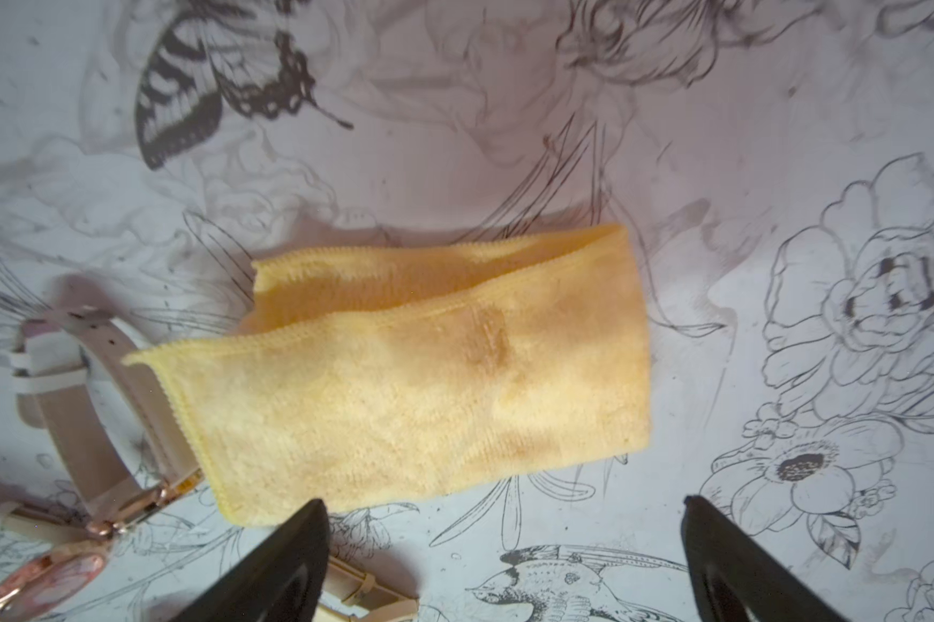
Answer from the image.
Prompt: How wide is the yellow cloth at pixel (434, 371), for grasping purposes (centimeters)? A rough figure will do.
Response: Around 9 centimeters across.

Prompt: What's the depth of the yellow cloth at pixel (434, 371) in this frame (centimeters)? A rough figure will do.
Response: Estimated at 12 centimeters.

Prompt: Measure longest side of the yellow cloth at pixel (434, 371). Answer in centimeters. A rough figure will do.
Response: It comes to about 16 centimeters.

